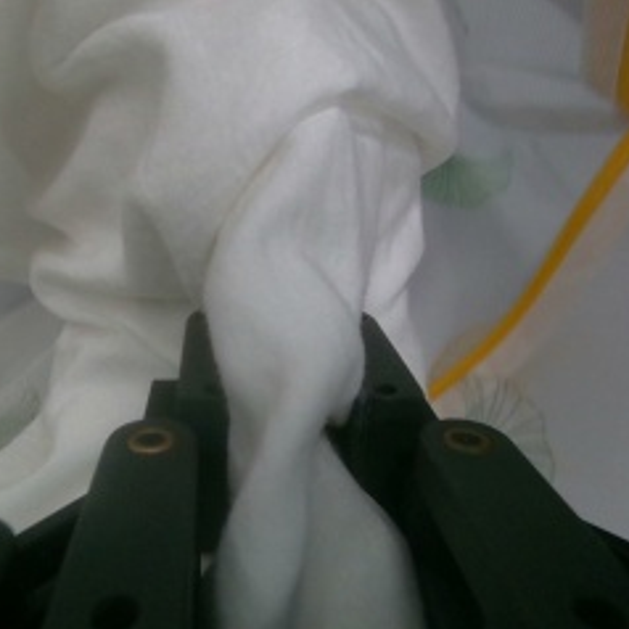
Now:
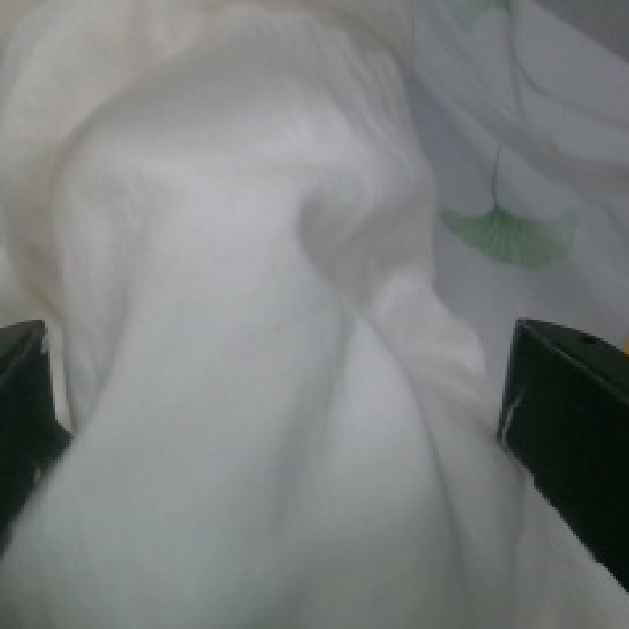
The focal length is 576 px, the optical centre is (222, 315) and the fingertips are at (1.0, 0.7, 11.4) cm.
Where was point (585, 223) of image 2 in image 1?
[519, 160]
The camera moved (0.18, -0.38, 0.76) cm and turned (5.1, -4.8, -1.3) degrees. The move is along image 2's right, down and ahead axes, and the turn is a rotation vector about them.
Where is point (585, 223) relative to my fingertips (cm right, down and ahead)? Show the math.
In image 1: (519, 160)
Lens distortion: small
With the camera's turn undone = (519, 160) rotated by (-5.1, 4.8, 1.3) degrees = (579, 215)
Parallax in y = 215 − 223 = -8 px, too small to triangulate
Estimated depth ≈ 24.6 cm
Right of the camera ≈ 15.7 cm
Down from the camera ≈ -4.0 cm
From the fingertips = (right, down, depth) − fingertips = (15.7, -4.0, 24.6) − (1.0, 0.7, 11.4) = (14.7, -4.7, 13.2) cm
Would closing now pinch that exact spot? no
